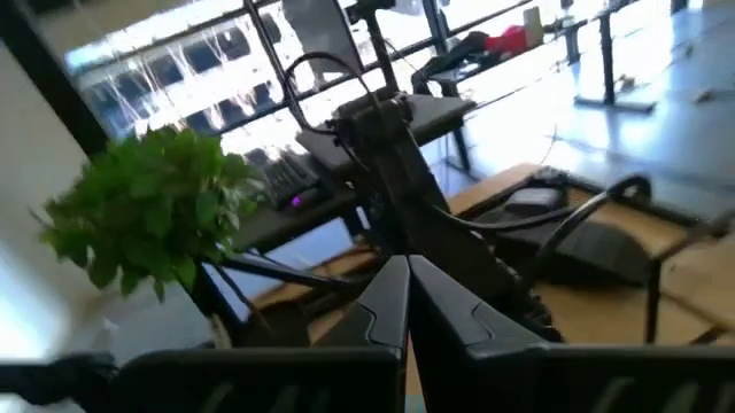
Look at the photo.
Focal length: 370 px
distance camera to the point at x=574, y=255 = 0.5m.
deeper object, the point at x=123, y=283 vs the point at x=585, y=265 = The point at x=585, y=265.
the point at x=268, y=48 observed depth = 3.2m.
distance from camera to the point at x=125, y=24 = 2.9m.
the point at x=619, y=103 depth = 3.1m.
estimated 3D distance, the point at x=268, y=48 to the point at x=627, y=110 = 3.0m.
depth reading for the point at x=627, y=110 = 3.0m.
